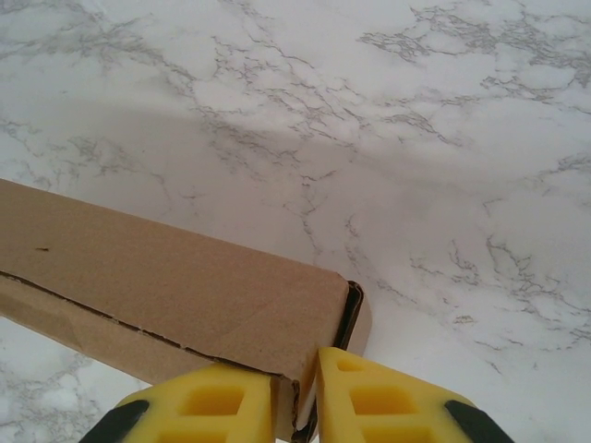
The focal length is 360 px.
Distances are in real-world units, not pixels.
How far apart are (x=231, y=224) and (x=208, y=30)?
222 millimetres

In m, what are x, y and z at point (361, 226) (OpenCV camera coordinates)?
(0.051, 0.002, 0.283)

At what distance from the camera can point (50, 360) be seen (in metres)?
0.305

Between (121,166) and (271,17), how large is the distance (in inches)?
8.42

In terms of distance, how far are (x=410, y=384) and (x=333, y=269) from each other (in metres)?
0.207

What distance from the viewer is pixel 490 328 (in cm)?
24.3

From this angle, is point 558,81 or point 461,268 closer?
point 461,268

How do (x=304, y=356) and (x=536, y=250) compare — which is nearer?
(x=304, y=356)

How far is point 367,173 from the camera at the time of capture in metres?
0.295

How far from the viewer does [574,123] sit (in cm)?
27.1

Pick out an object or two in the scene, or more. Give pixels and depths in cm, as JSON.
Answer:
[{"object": "box", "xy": [167, 287], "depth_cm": 11.2}]

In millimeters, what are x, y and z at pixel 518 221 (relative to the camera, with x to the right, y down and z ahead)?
(160, -2, 259)

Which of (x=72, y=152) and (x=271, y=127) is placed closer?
(x=271, y=127)

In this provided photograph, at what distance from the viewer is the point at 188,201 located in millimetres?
323

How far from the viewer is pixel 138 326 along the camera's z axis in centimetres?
9.8

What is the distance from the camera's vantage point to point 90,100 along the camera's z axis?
390 millimetres

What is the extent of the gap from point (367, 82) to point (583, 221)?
0.645 feet

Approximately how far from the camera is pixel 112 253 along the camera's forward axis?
0.413 feet
